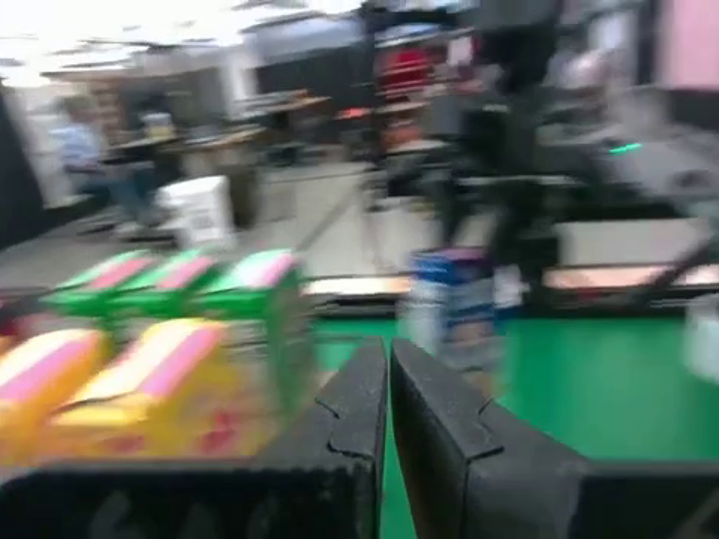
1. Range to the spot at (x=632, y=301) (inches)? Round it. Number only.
27
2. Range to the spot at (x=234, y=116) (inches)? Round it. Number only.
206
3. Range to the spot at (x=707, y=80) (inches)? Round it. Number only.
169
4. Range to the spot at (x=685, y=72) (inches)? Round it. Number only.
175
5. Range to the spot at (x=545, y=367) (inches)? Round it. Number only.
24
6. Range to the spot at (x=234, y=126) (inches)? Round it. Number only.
206
